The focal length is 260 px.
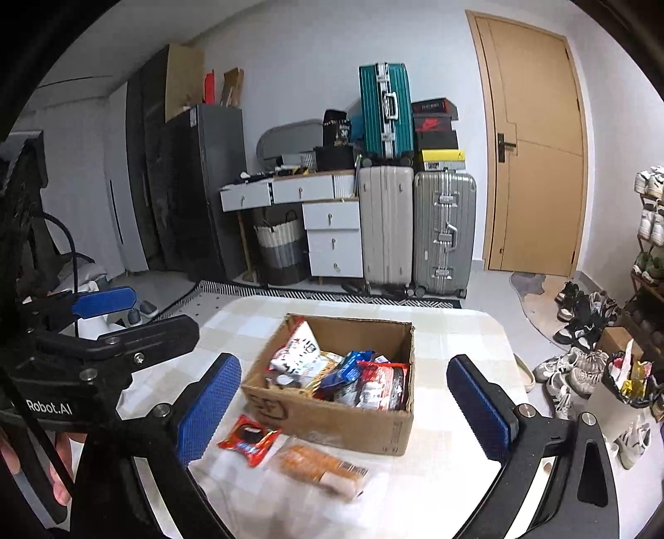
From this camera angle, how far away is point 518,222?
1.905 metres

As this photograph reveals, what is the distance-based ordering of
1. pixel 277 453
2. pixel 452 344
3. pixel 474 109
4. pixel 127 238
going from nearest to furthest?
pixel 277 453
pixel 452 344
pixel 474 109
pixel 127 238

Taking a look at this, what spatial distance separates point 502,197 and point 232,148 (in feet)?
8.551

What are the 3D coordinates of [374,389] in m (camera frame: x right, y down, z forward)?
(0.036, 0.118, 0.278)

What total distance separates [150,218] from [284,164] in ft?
5.578

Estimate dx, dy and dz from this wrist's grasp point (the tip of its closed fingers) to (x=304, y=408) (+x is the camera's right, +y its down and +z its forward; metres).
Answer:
(-0.048, 0.105, 0.145)

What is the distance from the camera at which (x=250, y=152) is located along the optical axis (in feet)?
7.531

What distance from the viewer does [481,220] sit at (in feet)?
6.615

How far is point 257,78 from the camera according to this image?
189.2cm

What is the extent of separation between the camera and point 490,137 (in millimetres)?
1656

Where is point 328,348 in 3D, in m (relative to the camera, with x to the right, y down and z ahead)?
(-0.028, 0.106, 0.439)

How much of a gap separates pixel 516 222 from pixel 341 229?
1.624 m

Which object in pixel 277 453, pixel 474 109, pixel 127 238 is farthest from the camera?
pixel 127 238

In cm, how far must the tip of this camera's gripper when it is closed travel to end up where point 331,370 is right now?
22.8

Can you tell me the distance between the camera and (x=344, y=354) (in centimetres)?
43.7

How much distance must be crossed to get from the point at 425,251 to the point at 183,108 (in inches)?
105.65

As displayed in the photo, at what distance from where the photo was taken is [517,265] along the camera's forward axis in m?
2.078

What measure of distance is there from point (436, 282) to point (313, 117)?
6.132 feet

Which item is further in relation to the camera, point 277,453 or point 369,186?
point 369,186

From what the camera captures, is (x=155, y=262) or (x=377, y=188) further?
(x=155, y=262)

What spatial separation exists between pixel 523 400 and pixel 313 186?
178.5cm

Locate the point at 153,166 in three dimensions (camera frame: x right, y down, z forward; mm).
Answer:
(-2004, -1284, 1892)

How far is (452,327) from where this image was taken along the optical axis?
54.9cm

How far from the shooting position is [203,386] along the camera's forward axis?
0.078m

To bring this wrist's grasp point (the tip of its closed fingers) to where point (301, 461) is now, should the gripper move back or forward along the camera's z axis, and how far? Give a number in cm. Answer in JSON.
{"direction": "forward", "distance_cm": 13.1}

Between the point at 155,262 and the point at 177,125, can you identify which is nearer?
the point at 177,125

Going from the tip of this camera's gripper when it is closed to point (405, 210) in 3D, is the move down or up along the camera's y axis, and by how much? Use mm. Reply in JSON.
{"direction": "up", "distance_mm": 573}
